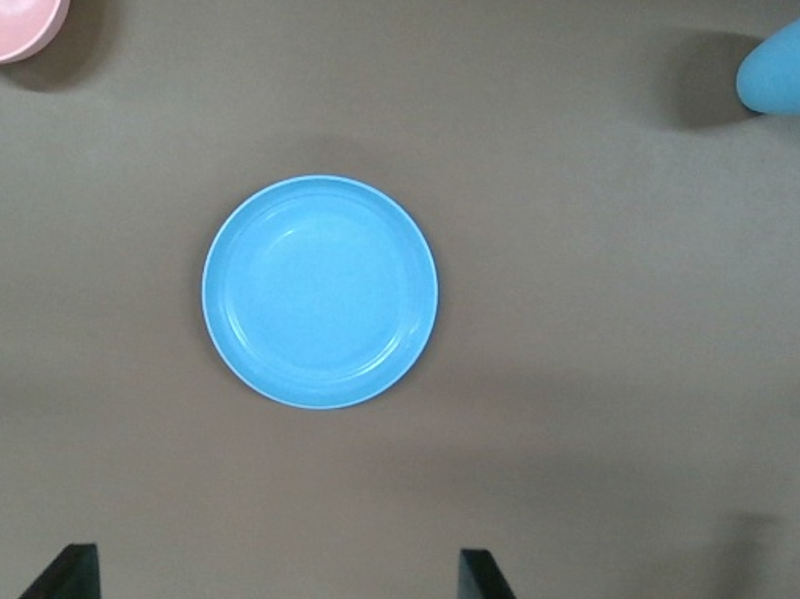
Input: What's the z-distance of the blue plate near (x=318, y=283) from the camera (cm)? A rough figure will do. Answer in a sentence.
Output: From the viewpoint of this photo, the blue plate near (x=318, y=283) is 53 cm away.
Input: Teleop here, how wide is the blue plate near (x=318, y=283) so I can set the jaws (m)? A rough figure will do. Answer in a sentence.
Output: The width across the blue plate near (x=318, y=283) works out to 0.20 m.
